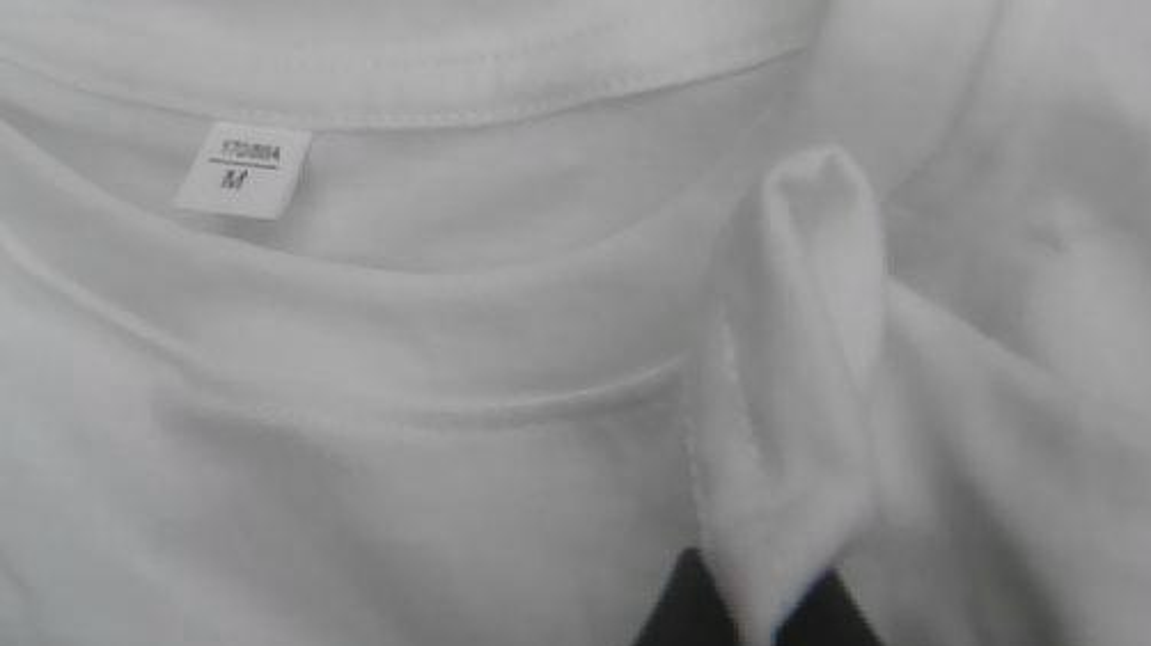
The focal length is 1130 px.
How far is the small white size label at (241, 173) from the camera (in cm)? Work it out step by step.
True size ≈ 1.4 cm
Opposite edges: (238, 215), (246, 124)
Size in the image = sqrt((246 - 238)^2 + (215 - 124)^2) = 91 px
Depth = focal length * true size / size in the image = 1130 * 1.4 / 91 = 17.4 cm
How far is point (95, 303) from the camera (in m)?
0.170
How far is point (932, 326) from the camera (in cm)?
14.1
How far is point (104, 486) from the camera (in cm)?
17.1
